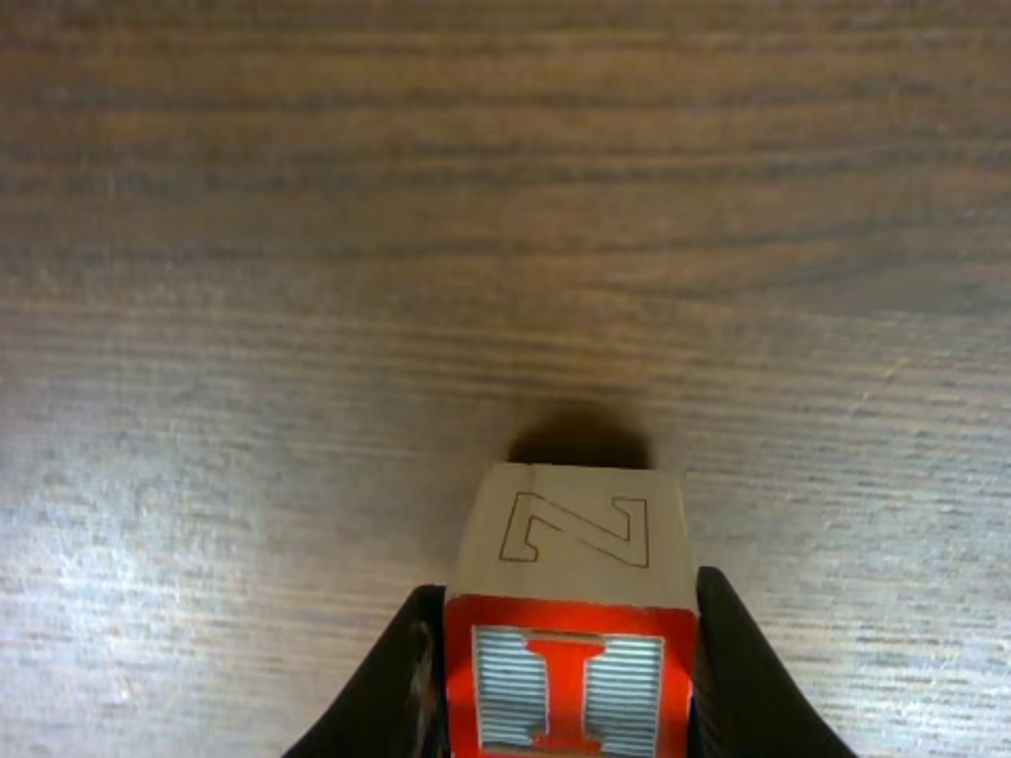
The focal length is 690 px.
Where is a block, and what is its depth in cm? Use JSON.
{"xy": [573, 596], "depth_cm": 8.0}
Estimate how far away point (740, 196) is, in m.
0.098
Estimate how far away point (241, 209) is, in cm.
10.1
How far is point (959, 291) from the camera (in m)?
0.100
